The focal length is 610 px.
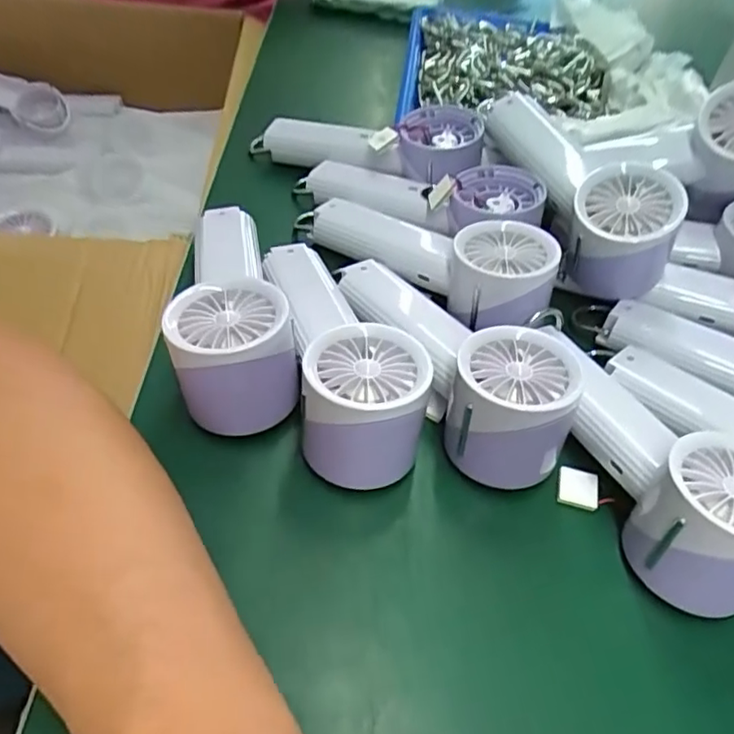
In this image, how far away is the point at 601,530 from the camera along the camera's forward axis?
1.037ft

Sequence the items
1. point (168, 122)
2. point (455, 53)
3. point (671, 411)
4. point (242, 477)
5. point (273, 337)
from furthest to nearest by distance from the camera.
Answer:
point (168, 122) > point (455, 53) > point (671, 411) > point (242, 477) > point (273, 337)

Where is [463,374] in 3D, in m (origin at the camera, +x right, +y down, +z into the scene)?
(0.047, 0.004, 0.296)

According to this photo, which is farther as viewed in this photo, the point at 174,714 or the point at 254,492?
the point at 254,492

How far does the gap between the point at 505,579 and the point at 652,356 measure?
0.165 meters

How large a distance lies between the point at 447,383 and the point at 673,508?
0.119 metres

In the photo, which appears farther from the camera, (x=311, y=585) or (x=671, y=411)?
(x=671, y=411)

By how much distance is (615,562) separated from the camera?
30.5 cm

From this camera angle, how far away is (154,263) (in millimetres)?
429

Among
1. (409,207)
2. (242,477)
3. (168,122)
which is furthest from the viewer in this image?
(168,122)

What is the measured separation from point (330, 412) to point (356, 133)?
0.942 ft

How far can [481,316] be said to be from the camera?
0.363 meters

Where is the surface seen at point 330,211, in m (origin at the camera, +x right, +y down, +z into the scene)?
(-0.026, -0.109, 0.430)

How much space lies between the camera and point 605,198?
1.212 feet

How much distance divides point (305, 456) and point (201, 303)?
0.096 m

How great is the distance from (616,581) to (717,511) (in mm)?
65

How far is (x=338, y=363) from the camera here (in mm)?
299

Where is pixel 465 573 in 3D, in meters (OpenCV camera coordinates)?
(0.049, 0.104, 0.306)

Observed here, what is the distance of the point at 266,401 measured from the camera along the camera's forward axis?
0.314 meters

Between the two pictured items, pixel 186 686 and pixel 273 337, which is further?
pixel 273 337

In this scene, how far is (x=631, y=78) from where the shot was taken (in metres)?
0.584

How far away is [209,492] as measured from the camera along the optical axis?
319mm

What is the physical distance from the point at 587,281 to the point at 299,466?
0.725 ft
